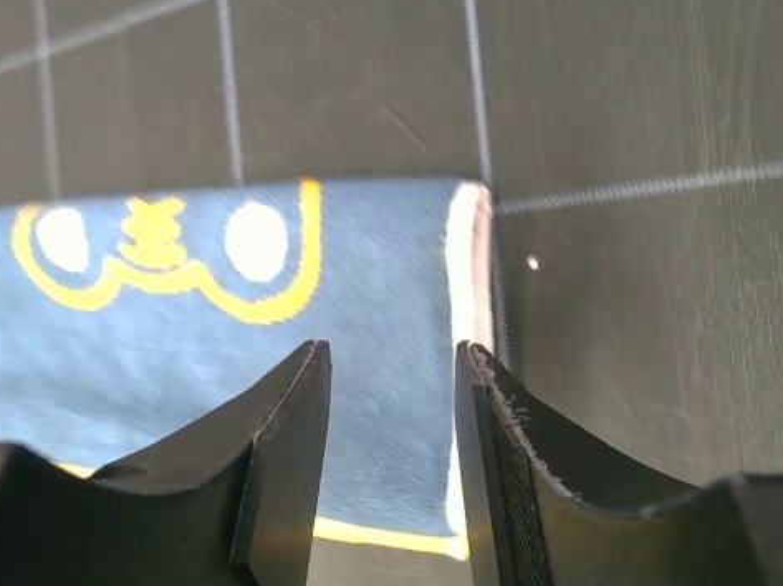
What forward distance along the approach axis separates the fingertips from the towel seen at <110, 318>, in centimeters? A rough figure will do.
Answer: Roughly 8 cm.
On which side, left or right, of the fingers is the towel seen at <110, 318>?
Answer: Hmm, left.
